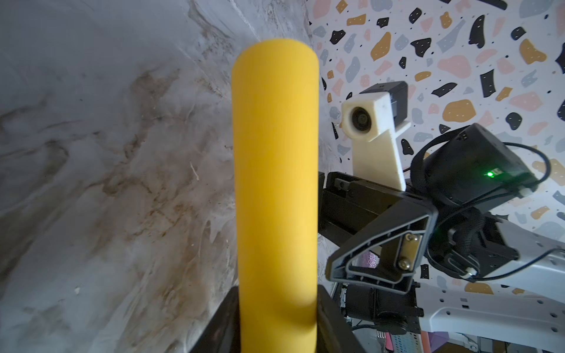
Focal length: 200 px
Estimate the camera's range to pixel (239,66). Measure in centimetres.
6.8 cm, roughly.
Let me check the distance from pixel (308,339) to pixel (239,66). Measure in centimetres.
Close to 9.6 cm.
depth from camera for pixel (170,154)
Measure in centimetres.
17.6 cm from the camera.
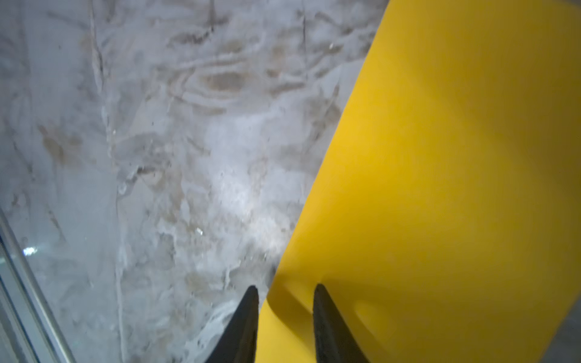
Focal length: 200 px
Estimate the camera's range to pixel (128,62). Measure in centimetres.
13.0 cm, roughly.
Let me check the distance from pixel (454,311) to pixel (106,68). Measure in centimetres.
Close to 22.4 cm.
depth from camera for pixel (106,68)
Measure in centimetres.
13.6 cm from the camera.
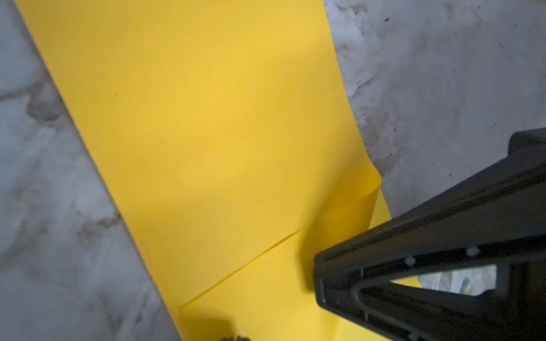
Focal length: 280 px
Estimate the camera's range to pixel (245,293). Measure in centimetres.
9.6 cm, roughly.
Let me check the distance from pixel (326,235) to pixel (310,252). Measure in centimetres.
Close to 0.9 cm.
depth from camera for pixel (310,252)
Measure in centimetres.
11.0 cm from the camera.
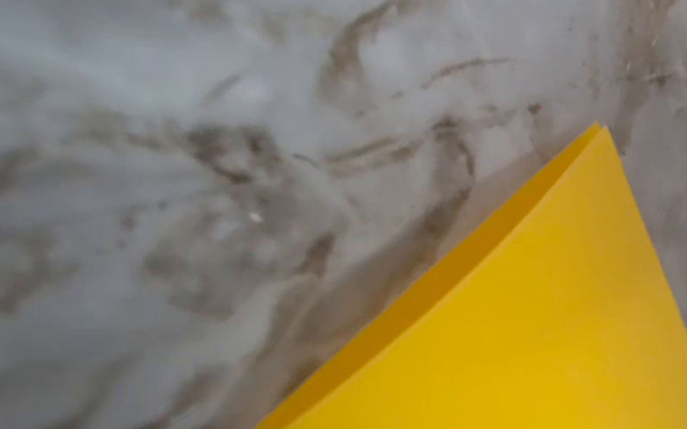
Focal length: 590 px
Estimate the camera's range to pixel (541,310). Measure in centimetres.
10.3 cm, roughly.
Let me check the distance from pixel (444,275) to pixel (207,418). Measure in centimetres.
Close to 4.0 cm.
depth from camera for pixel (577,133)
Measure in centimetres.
12.0 cm from the camera.
